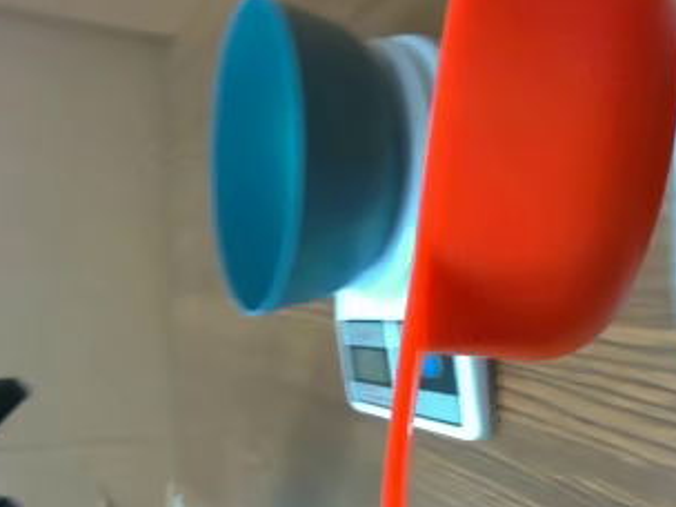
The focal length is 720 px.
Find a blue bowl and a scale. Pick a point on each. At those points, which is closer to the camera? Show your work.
Blue bowl: at (310, 141), depth ≈ 31.4 cm
Scale: at (452, 399), depth ≈ 37.6 cm
Depths: 31.4 < 37.6
Answer: blue bowl
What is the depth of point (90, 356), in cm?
107.8
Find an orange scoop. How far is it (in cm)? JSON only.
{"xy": [561, 43], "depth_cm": 9.2}
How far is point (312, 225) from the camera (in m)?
0.331
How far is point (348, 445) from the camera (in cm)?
53.9
